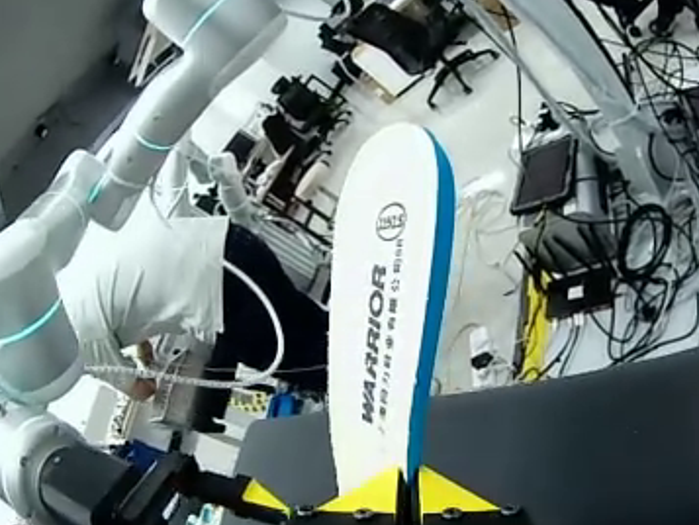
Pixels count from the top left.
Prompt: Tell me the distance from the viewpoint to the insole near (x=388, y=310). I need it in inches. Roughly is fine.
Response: 5 inches

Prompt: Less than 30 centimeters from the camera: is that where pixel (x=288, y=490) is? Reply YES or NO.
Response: NO

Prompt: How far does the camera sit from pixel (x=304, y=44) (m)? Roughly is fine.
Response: 5.30 meters

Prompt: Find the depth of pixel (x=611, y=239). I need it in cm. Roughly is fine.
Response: 96 centimeters

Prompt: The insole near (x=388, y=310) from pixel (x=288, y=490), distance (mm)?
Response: 473 millimeters

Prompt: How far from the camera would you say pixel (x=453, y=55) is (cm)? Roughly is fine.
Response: 313 centimeters

